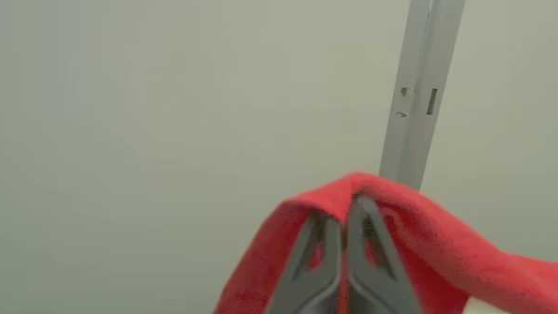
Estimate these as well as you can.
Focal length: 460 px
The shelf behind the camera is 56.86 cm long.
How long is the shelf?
56.86 cm
Which of these two is further from the camera: the spot at pixel x=184, y=5, the metal post at pixel x=431, y=24?
the metal post at pixel x=431, y=24
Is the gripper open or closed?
The gripper's fingers look closed, with their tips together at the red fabric.
What's the 3D distance the metal post at pixel x=431, y=24 to the spot at pixel x=267, y=149?
around 24.8 cm
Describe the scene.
A gripper at the bottom of the view is at a piece of red fabric, which drapes down on both sides. Behind it is a plain, pale surface with a grey metal strip that has small slots in it.
When you look at this picture and think about how far things are from the camera, which would you say is nearer, the spot at pixel x=350, y=18 or the spot at pixel x=56, y=16?
the spot at pixel x=56, y=16
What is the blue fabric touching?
The fabric is red, not blue; it's touching the gripper.
